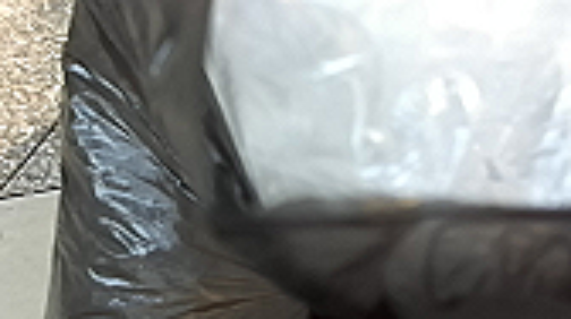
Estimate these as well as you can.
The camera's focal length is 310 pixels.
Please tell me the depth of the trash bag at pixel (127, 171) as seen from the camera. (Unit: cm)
14.6 cm.

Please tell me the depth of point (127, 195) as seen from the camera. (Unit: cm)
14.6 cm.

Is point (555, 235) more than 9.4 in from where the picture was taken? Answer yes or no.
No.

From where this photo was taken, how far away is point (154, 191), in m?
0.148 m.

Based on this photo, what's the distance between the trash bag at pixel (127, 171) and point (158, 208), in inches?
0.9 in.

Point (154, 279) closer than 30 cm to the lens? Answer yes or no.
Yes.

